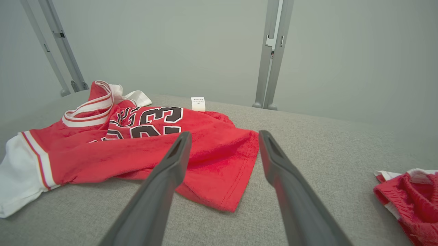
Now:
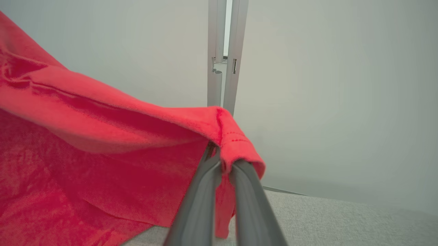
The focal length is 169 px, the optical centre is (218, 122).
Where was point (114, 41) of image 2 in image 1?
[199, 26]
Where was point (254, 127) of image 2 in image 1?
[293, 89]
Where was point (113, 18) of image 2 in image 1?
[201, 10]
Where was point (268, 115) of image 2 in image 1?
[305, 79]
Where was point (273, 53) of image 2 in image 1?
[311, 30]
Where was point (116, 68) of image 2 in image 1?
[197, 45]
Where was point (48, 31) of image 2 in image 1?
[154, 20]
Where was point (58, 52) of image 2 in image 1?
[158, 35]
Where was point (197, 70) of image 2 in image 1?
[255, 44]
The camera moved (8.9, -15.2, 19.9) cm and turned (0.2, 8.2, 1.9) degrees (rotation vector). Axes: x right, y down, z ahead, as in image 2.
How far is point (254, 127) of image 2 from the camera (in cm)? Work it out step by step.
Match in image 1: (293, 89)
Lens distortion: small
Without the rotation = (293, 89) rotated by (-0.2, -8.2, -1.9) degrees = (265, 89)
Shift in y = 89 - 127 = -38 px
Pixels from centre = 89 - 122 = -33 px
Depth = (focal length * move down - pixels from centre * move ahead) / shift = (169 * (-15.2) - (-33) * 19.9) / (-38) = (-2568.8 - (-656.7)) / (-38) = -1912.1 / (-38) = 50.3 cm
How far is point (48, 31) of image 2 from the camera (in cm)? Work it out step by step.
Match in image 1: (154, 20)
Lens distortion: too large to triangulate
Depth by eye ~ 41.6 cm
